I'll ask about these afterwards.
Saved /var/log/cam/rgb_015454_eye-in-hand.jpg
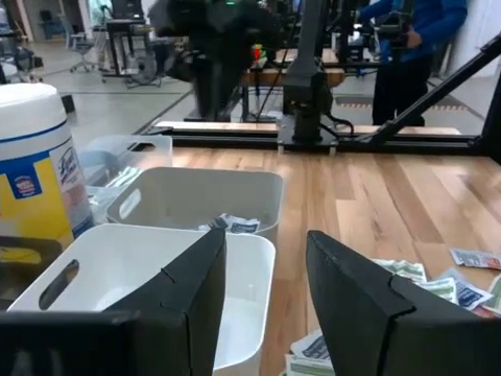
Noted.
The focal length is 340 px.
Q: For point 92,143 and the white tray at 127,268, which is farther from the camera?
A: Point 92,143.
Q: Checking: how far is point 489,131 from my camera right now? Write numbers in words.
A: Twenty-six inches.
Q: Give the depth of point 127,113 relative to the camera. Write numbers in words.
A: One hundred fifty-nine inches.
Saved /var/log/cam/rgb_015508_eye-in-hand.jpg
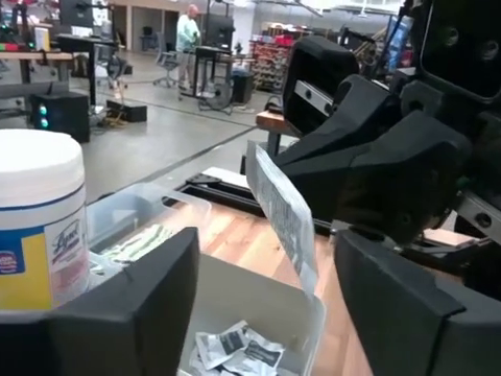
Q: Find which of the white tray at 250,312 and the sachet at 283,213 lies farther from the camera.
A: The white tray.
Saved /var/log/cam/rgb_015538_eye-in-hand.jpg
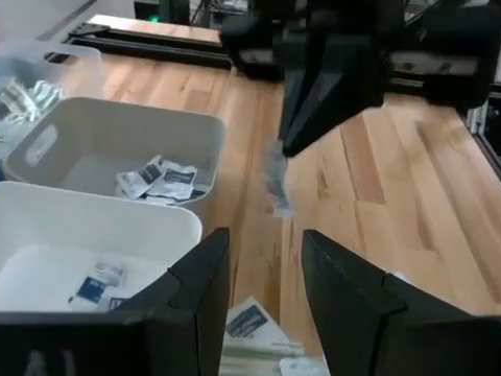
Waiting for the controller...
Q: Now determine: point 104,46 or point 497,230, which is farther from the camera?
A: Point 104,46.
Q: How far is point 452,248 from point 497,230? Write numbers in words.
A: Three inches.
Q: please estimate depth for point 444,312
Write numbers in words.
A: Two inches.
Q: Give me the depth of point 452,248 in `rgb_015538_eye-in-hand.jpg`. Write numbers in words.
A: Fifteen inches.
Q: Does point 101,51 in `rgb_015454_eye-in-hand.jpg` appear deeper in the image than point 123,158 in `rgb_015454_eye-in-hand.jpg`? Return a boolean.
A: True
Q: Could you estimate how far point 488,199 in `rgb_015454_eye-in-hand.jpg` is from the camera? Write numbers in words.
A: Twenty-one inches.
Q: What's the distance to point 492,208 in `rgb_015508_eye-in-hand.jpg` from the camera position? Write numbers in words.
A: Six inches.
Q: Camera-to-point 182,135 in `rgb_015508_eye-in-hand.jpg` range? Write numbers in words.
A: One hundred sixty-one inches.
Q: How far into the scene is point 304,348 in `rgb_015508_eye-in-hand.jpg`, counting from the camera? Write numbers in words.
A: Fourteen inches.
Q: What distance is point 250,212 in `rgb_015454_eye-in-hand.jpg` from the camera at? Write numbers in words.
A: Eighteen inches.
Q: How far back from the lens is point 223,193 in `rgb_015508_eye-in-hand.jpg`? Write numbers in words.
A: Twenty-eight inches.
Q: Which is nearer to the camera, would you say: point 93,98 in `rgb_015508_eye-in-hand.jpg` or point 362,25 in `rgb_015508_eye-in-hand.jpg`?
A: Point 93,98 in `rgb_015508_eye-in-hand.jpg`.
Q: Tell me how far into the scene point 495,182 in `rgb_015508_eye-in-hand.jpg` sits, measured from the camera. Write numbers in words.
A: Six inches.
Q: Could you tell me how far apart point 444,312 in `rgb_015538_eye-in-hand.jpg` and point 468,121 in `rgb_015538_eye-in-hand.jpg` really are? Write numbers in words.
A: Twenty-five inches.
